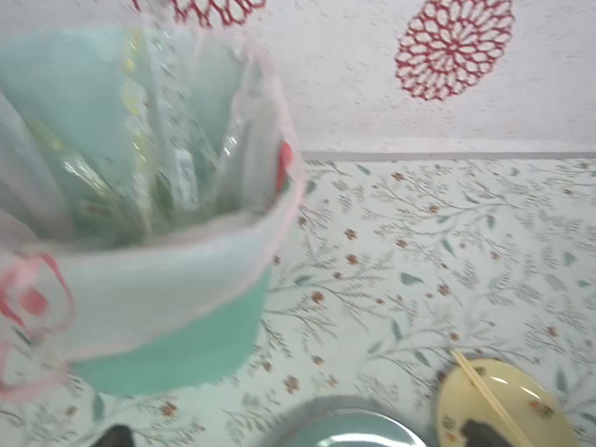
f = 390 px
<question>which is nearer, the surface at (134, 386) or the surface at (317, 0)</question>
<answer>surface at (134, 386)</answer>
<question>does the surface at (320, 88) sit further than 100 centimeters away from the lens
Reply YES or NO.</question>
<answer>NO</answer>
<question>I'd like to know the distance between the surface at (56, 283) and the surface at (320, 88). Measure in cm. Number only.</question>
<answer>47.3</answer>
<question>how about the surface at (257, 133), is it farther than 38 centimeters from the camera
Reply YES or NO.</question>
<answer>NO</answer>
<question>The surface at (56, 283) or the surface at (490, 247), which one's closer?</question>
<answer>surface at (56, 283)</answer>
<question>What's the depth of the surface at (345, 234) in this frame in cm? Number only.</question>
<answer>55.0</answer>
<question>Can you estimate how far the surface at (134, 386) is from the surface at (490, 247) in cm? Number only.</question>
<answer>48.9</answer>
